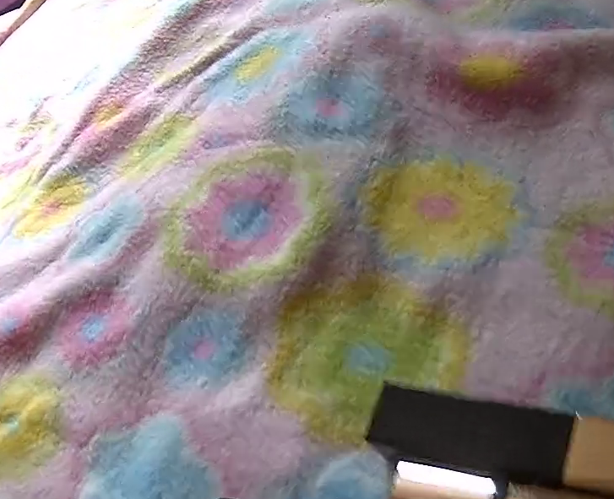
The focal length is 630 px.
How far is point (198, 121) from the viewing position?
326 mm

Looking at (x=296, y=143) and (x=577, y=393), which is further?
(x=296, y=143)

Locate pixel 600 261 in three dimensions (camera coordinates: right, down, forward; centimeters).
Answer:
(9.7, 0.2, 19.4)

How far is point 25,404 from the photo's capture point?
0.25m

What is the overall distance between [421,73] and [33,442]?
0.746 ft

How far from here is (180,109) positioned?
0.35 metres

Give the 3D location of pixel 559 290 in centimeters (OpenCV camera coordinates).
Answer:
(8.2, 1.2, 19.4)

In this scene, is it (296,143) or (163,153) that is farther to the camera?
(163,153)

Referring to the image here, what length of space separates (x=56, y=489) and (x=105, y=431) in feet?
0.10

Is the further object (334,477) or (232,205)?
(232,205)

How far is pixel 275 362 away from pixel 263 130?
11.5cm

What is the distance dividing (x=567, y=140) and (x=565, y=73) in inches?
1.38

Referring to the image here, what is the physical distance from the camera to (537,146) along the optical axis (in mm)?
233

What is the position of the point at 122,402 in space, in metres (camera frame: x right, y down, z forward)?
(-0.074, 0.056, 0.236)

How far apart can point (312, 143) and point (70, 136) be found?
0.20 m

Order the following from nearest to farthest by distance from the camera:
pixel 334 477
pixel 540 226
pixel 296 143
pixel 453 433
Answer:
1. pixel 453 433
2. pixel 334 477
3. pixel 540 226
4. pixel 296 143

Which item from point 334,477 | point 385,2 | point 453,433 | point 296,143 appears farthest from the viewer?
point 385,2

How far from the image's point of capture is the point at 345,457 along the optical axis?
190 mm

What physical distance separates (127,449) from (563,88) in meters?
0.22

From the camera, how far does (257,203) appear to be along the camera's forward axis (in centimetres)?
26.5

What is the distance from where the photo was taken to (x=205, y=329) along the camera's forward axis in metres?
0.24

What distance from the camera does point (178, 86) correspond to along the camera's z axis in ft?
1.19

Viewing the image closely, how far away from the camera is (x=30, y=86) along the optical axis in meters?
0.52
